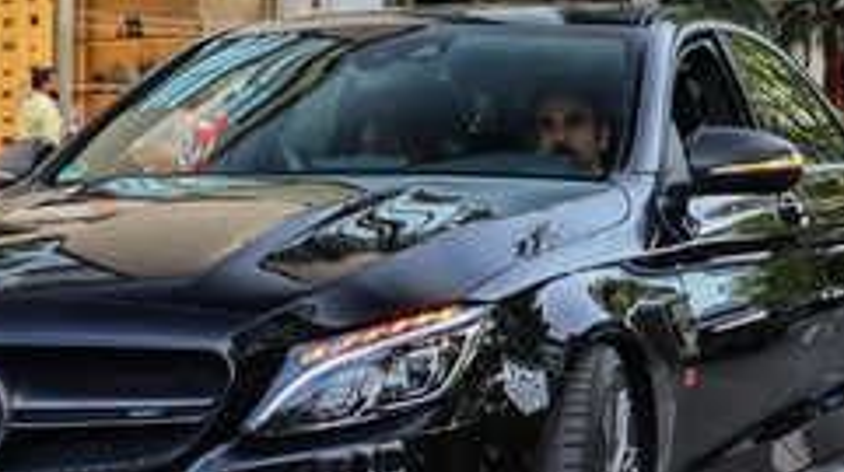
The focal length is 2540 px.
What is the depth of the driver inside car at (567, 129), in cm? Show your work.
Opposite edges: (585, 95), (585, 175)
Real span ≈ 19.3 cm
Span in pixels = 175 − 95 = 80 px
Depth = focal length × real span / span in pixels = 2540 × 19.3 / 80 = 612.8 cm
